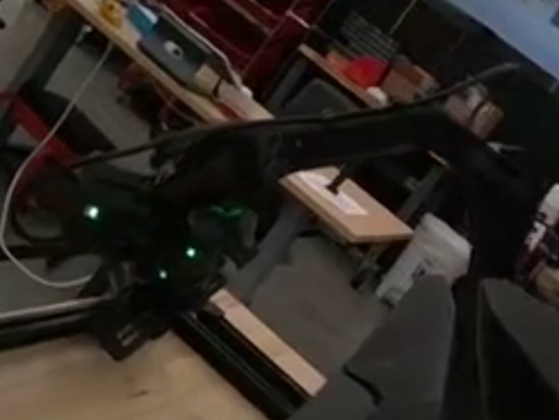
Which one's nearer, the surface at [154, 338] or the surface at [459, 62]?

The surface at [154, 338], it seems.

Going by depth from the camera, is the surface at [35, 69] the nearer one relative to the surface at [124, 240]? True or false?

False.

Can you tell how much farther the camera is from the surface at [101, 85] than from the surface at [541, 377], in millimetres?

My estimate is 3931 mm.

